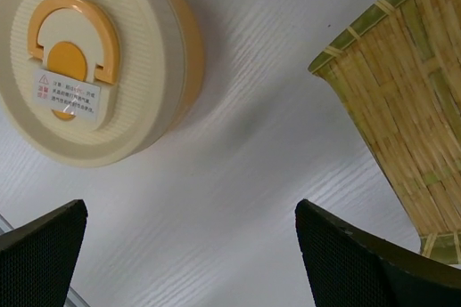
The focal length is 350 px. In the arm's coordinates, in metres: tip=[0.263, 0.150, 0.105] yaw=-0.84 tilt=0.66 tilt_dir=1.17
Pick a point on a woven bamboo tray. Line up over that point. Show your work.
Woven bamboo tray: pixel (404, 67)
Spot straight below the gripper: (233, 151)
Error right in the image ≈ 0.087 m
Error up in the image ≈ 0.059 m
Image right, in the arm's axes = (cos(yaw), sin(yaw)) = (cos(-0.84), sin(-0.84)) = (0.667, -0.745)
Image up, in the arm's axes = (-sin(yaw), cos(yaw)) = (0.745, 0.667)
Move = error right × image right + error up × image up = 0.087 × (0.667, -0.745) + 0.059 × (0.745, 0.667) = (0.102, -0.025) m
Target = tip + move = (0.263, 0.150) + (0.102, -0.025) = (0.365, 0.125) m
Distance to move = √(0.102² + (-0.025)²) = 0.105 m
Lined up to begin with (within 0.02 m)? 0.105 ≥ 0.02, so no
